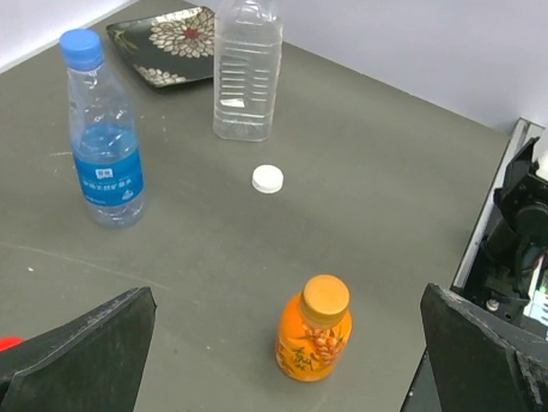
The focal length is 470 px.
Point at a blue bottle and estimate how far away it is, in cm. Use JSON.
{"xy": [102, 123], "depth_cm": 42.9}
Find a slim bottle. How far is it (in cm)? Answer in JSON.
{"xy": [248, 22], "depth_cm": 52.9}
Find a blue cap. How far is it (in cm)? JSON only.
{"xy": [80, 44], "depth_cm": 38.0}
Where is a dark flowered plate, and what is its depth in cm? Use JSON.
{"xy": [169, 48], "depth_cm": 76.7}
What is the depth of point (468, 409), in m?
0.110
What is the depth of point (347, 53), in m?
0.819
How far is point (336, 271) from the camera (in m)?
0.543
